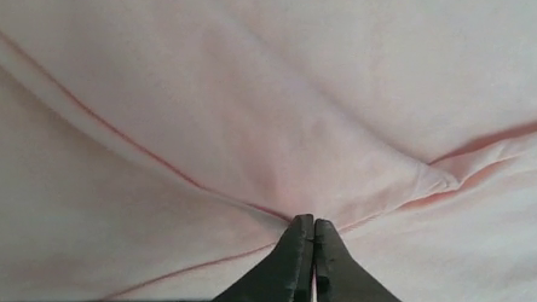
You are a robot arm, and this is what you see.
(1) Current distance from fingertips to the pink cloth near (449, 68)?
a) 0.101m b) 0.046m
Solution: a)
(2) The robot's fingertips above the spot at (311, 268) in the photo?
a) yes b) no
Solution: a)
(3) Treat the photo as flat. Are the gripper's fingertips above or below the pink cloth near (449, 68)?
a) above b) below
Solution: b)
